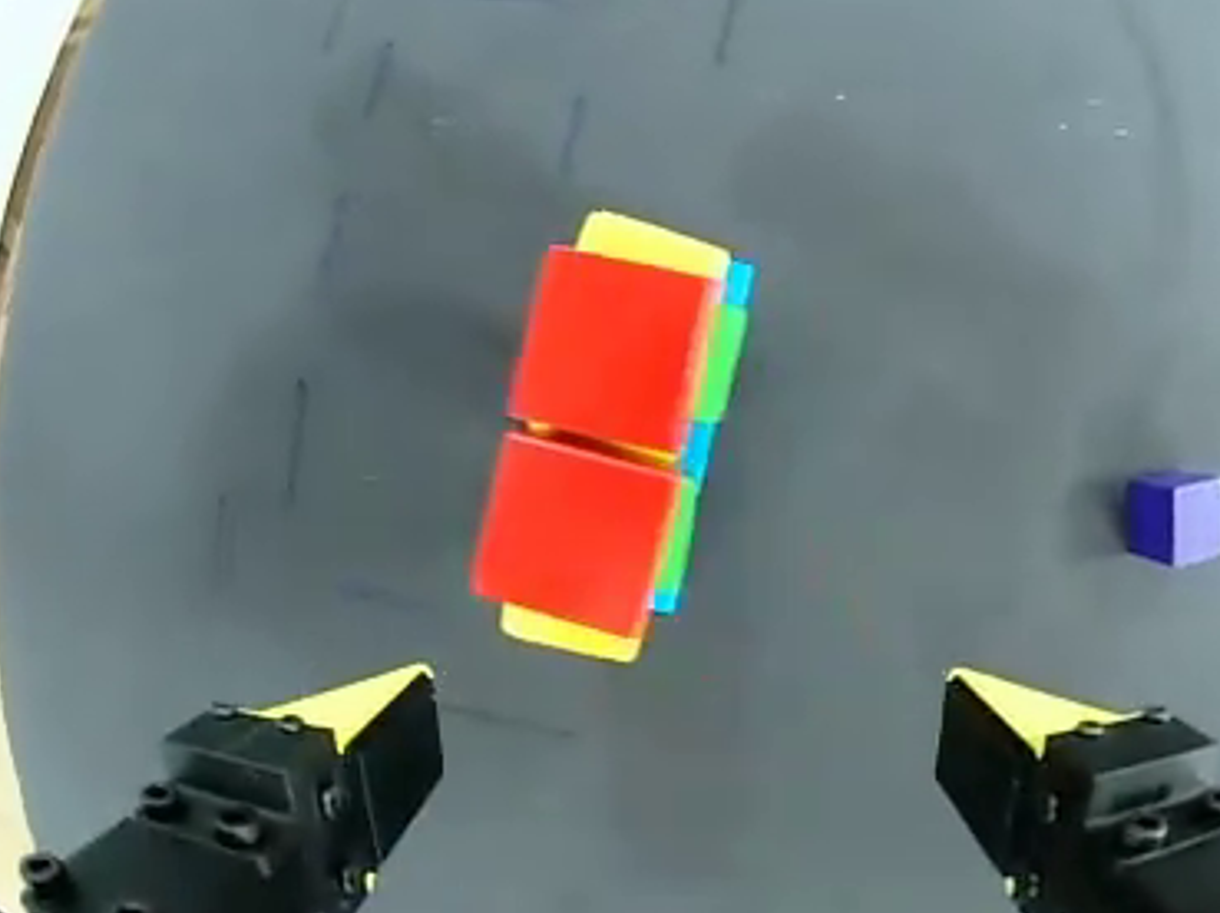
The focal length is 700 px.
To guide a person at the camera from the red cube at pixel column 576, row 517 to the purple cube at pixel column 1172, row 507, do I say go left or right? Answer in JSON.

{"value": "right"}

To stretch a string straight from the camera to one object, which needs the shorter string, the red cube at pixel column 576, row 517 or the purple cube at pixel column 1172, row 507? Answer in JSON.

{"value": "the red cube"}

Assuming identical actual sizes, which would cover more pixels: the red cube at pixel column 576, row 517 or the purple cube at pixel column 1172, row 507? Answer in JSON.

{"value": "the red cube"}

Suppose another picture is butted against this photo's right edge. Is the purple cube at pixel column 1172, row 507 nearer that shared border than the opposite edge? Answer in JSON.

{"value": "yes"}

